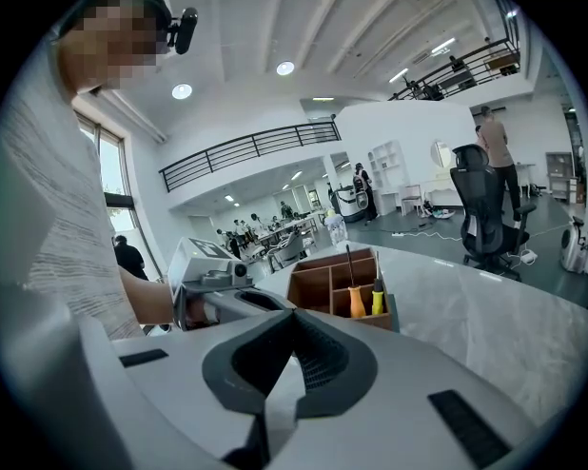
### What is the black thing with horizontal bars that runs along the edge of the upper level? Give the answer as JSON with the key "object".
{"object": "railing"}

### Checking: how far is pixel x=312, y=150 from my camera right now?
4.21m

### depth of the orange screwdriver at x=356, y=301
0.22m

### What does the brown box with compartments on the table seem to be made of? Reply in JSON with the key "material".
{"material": "wood"}

### Distance of the yellow screwdriver at x=377, y=299 from the lens?
0.21m

### Checking: how far is pixel x=291, y=260 from the yellow screwdriver at x=377, y=299?
1.49m

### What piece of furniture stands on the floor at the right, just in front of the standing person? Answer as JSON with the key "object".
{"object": "office chair"}

